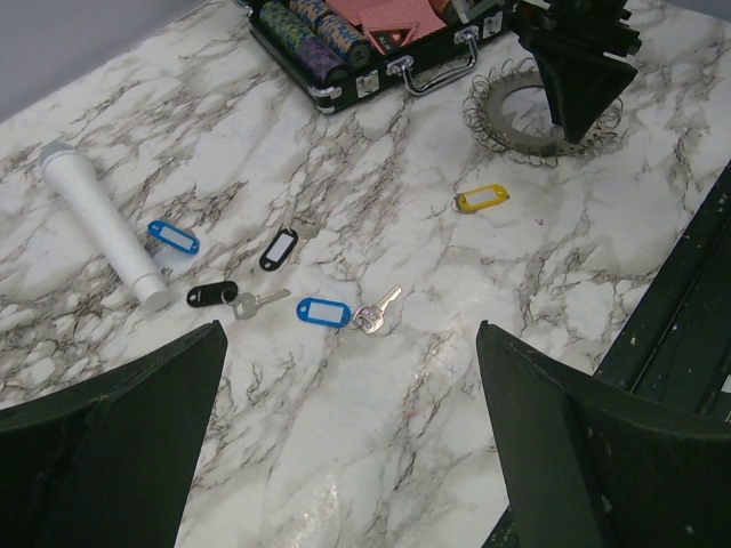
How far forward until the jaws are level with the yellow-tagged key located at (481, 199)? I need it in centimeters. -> 26.0 cm
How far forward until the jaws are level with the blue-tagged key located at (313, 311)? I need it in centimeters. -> 14.9 cm
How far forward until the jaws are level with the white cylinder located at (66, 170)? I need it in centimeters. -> 28.8 cm
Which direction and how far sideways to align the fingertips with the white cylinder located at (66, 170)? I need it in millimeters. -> left 297 mm
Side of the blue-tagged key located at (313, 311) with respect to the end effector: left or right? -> left
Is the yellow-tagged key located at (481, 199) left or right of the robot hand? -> right
